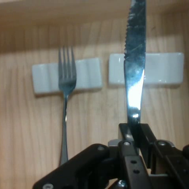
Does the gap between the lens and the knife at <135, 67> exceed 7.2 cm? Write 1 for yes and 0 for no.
1
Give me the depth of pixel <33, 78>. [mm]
370
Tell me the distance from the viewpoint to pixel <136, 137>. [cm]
17.5
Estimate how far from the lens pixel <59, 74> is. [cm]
36.3
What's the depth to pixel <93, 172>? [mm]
127
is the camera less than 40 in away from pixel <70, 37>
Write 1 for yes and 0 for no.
1
